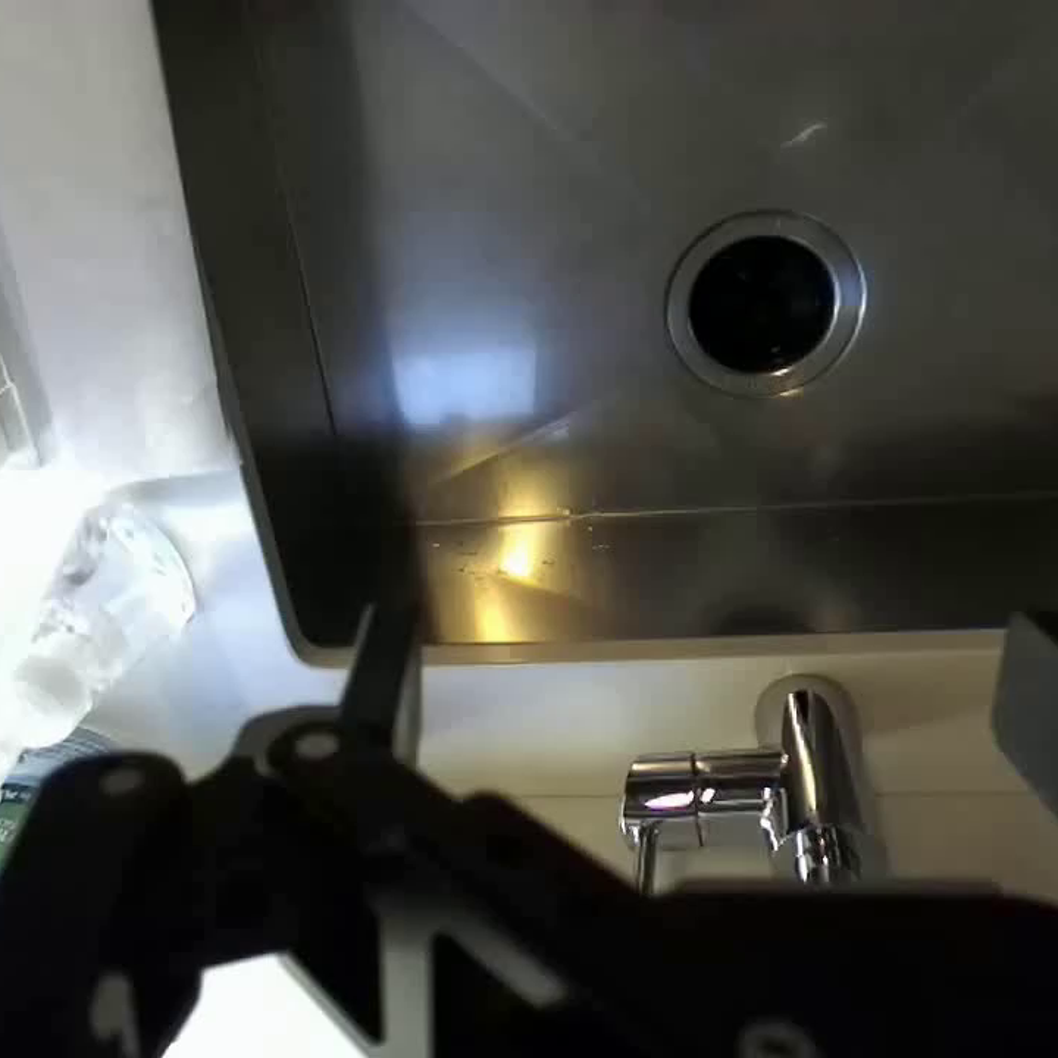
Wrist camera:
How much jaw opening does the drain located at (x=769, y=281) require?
Around 11.7 cm.
